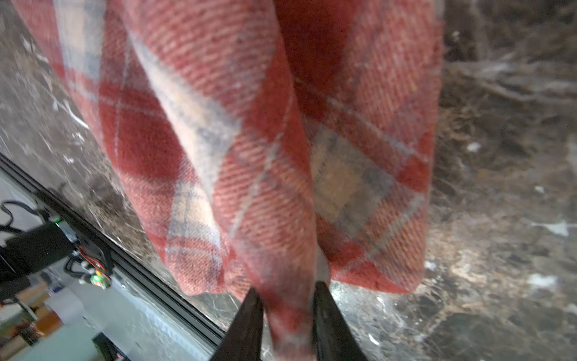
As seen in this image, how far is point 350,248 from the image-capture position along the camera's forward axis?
0.339ft

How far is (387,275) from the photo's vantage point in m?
0.096

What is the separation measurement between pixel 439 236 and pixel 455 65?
75 mm

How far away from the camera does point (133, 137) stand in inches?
4.39

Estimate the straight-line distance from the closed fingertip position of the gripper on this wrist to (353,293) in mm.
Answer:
72

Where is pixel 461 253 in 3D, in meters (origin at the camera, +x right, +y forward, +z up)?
(0.089, 0.103, -0.036)

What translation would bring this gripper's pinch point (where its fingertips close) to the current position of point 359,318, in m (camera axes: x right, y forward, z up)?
(0.053, 0.055, -0.046)

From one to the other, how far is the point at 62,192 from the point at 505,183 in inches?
20.21

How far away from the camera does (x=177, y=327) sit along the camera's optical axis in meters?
0.311

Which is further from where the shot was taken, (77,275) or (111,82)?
(77,275)

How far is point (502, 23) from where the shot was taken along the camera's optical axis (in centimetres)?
7.1

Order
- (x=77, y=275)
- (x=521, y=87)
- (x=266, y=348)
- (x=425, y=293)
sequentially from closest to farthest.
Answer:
(x=521, y=87) → (x=425, y=293) → (x=266, y=348) → (x=77, y=275)

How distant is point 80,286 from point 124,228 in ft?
1.412

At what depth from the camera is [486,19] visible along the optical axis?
0.072 meters

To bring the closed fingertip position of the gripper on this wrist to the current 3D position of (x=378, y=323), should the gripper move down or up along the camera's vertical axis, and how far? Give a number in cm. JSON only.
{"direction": "down", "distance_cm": 4.6}

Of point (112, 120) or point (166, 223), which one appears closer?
point (112, 120)

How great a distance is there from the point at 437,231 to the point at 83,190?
1.339 ft

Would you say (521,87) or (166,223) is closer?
(521,87)

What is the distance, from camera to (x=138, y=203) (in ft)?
0.407

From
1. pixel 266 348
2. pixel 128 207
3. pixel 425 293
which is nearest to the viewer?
pixel 425 293

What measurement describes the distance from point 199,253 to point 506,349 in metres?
0.187

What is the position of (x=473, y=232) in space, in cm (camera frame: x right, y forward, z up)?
(9.0, 9.8, -2.4)

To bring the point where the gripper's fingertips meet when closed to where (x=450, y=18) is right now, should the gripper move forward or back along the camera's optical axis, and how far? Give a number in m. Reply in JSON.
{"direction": "back", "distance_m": 0.019}

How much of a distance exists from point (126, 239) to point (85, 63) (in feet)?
0.835

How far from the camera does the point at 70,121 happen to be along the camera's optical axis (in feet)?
0.745

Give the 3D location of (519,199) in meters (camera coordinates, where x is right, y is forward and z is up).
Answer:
(0.098, 0.086, -0.008)

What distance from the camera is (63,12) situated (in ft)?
0.334
